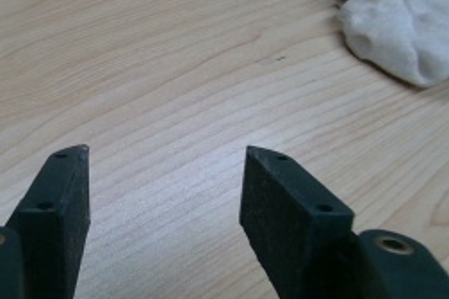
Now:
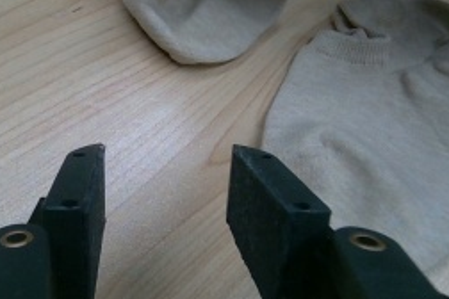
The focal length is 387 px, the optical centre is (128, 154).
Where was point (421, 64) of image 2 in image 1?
out of view
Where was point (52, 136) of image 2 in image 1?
hidden
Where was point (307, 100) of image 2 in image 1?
out of view
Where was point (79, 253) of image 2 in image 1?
on the gripper
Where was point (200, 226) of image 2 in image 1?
hidden
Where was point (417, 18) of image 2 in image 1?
out of view
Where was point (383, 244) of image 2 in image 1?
on the gripper
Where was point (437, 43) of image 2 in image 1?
out of view
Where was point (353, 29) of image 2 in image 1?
out of view
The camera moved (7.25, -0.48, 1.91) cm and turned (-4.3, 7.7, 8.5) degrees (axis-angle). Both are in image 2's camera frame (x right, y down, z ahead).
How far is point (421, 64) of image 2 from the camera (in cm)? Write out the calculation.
In image 1: out of view, so can't triangulate
Estimated depth ≈ 18.5 cm
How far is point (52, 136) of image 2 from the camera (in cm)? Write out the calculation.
In image 1: hidden, so can't triangulate
Estimated depth ≈ 15.6 cm
